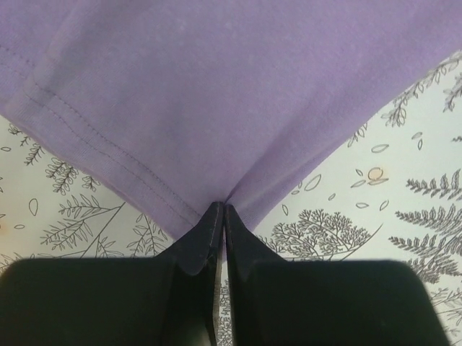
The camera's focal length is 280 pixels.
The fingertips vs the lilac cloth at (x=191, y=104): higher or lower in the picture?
In the picture, the fingertips appear lower than the lilac cloth at (x=191, y=104).
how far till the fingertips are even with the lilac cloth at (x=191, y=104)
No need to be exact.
Approximately 1 inch.
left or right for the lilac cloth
Looks like left.
